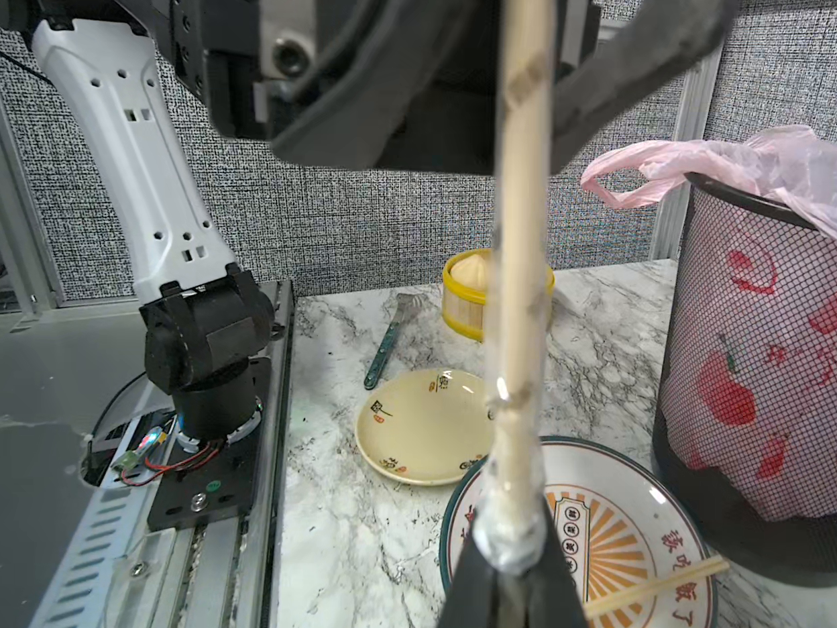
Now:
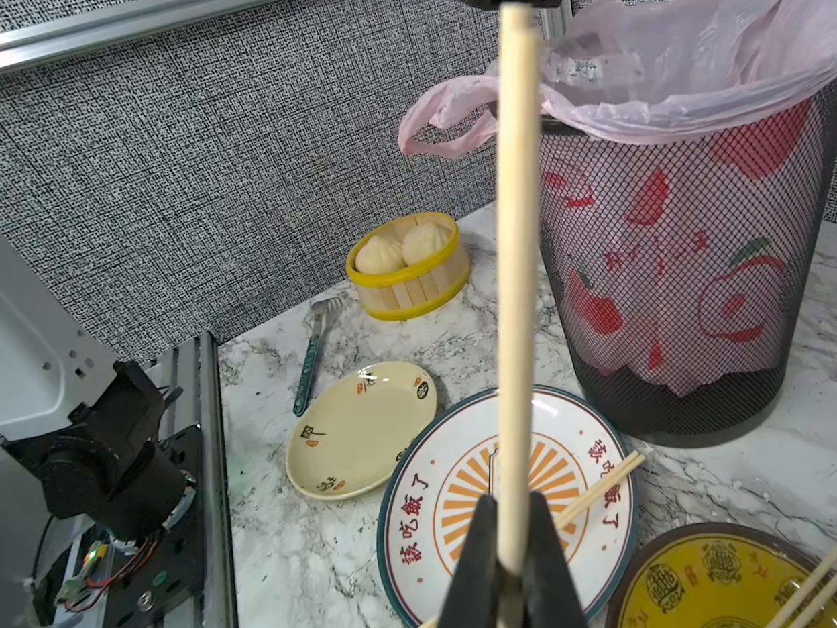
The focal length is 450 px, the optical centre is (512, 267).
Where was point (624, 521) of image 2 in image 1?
[699, 622]
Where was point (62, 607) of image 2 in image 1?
[114, 474]
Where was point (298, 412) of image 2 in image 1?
[367, 385]
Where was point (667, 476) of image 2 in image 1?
[740, 597]
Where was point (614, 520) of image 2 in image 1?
[686, 618]
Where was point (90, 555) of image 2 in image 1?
[150, 437]
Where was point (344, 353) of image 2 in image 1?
[418, 349]
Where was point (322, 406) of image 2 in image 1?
[394, 389]
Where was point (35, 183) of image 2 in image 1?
hidden
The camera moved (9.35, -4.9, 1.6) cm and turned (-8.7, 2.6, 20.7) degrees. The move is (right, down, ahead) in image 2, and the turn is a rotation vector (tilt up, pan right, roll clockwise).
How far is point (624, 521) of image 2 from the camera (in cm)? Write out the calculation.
Match in image 1: (699, 622)
Lens distortion: small, but non-square pixels can throw off triangulation
Depth by eye ≈ 31.5 cm
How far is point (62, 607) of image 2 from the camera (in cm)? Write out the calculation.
Match in image 1: (114, 474)
Lens distortion: small, but non-square pixels can throw off triangulation
Depth by eye ≈ 37.4 cm
